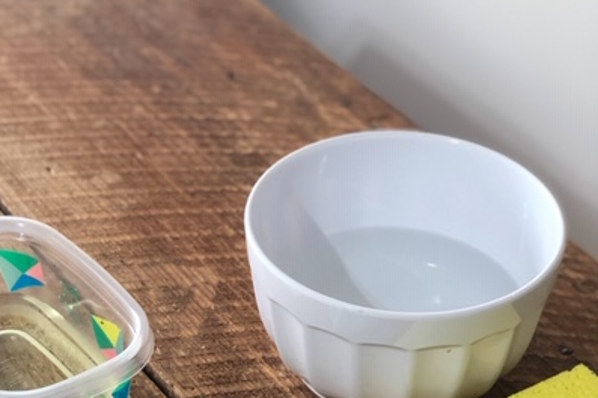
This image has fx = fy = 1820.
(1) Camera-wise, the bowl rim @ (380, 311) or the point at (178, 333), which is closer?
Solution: the bowl rim @ (380, 311)
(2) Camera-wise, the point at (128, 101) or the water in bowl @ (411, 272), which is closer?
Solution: the water in bowl @ (411, 272)
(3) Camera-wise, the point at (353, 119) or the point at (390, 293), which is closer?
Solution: the point at (390, 293)
